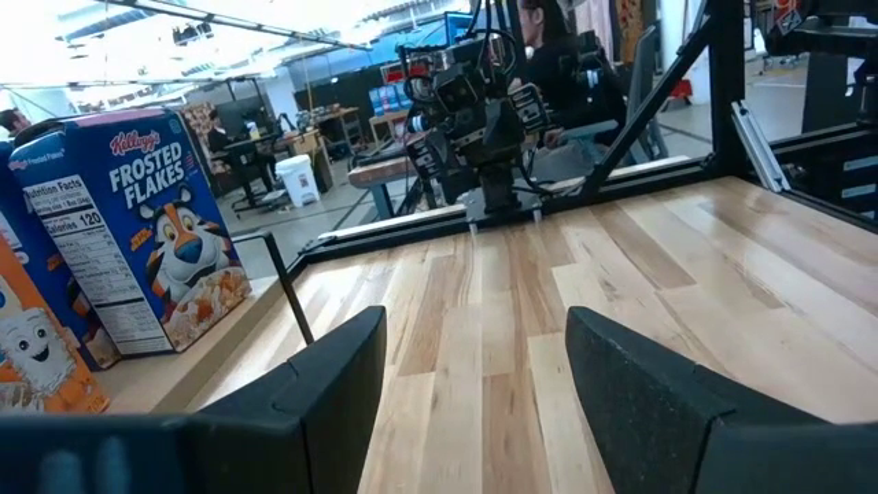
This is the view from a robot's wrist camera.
How far must I translate sideways so my jaws align with the blue box located at (139, 227) (m)? Round it. Answer: 0.16 meters left
how far forward must the claw go to be level with the blue box located at (139, 227)
Report lengths in m. Round it. Answer: 0.12 meters
Lateral offset, tool tip to the orange box located at (34, 345) (m)? Round it. Answer: 0.17 meters left
The orange box located at (34, 345): how far in front of the fingers, along the direction the hand points (m)? Round it. Answer: 0.05 meters
Operator here: in the gripper camera, should I jog up or down to aim at the orange box located at (34, 345)? Answer: down
